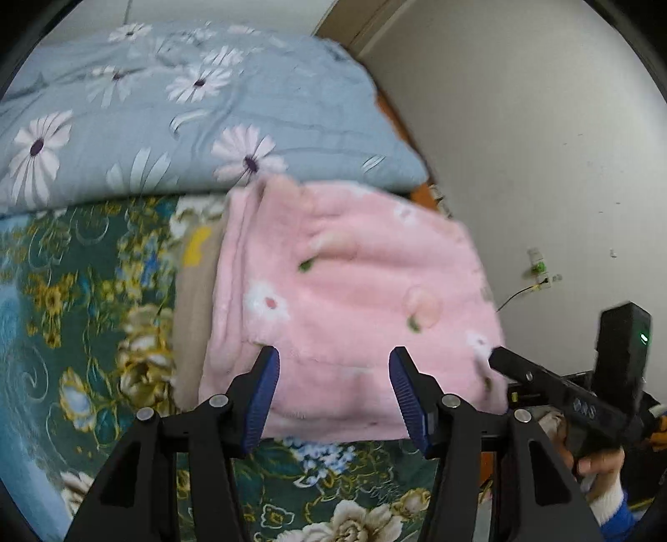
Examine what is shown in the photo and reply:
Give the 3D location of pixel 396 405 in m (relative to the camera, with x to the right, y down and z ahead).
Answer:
(0.042, 0.080, 0.157)

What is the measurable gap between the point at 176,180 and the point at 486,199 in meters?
1.874

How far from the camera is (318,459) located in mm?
337

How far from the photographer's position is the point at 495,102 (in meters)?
1.180

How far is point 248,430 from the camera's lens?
0.073 m

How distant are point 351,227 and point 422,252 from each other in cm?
7.7

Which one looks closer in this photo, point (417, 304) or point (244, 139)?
point (417, 304)

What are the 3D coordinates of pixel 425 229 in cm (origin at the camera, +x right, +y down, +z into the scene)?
(8.9, -5.6, 23.6)

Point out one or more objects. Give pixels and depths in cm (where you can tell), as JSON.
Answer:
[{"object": "beige cloth", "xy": [190, 309], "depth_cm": 18.3}, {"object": "folded pink fleece garment", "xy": [354, 300], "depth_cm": 18.8}, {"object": "dark green sheet", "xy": [104, 292]}, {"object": "grey-blue quilt", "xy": [167, 113], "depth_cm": 30.1}]

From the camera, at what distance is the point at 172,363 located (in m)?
0.286

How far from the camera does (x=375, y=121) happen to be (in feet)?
1.750

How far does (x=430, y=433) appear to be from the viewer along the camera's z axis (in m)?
0.071

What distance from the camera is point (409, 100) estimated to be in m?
1.864

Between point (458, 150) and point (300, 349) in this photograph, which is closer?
point (300, 349)

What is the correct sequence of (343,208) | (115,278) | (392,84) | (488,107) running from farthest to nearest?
1. (392,84)
2. (488,107)
3. (115,278)
4. (343,208)

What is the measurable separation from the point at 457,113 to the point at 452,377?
6.992 ft

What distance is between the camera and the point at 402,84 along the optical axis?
185.7 cm

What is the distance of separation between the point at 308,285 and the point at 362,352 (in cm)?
5.8
